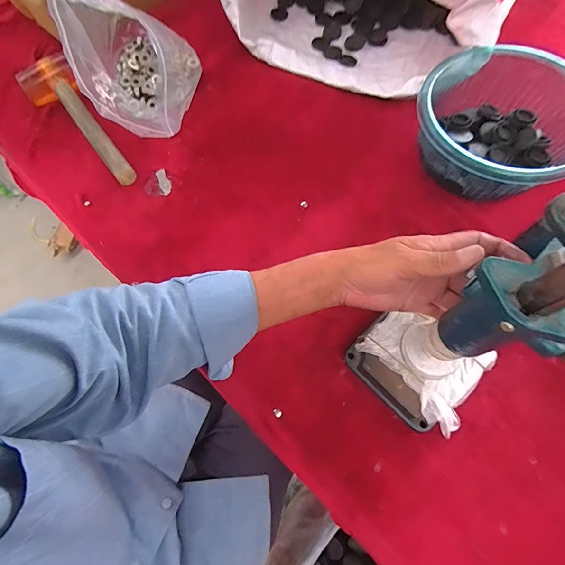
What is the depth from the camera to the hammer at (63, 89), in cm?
54.8
